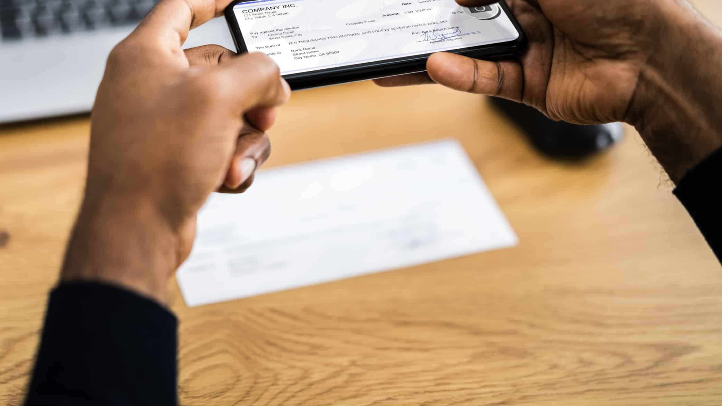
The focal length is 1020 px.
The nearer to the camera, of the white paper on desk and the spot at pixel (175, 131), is the spot at pixel (175, 131).
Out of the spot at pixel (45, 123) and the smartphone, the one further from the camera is the spot at pixel (45, 123).
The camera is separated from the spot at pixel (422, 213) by 0.63 m.
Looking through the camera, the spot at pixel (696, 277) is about 0.60 m away.
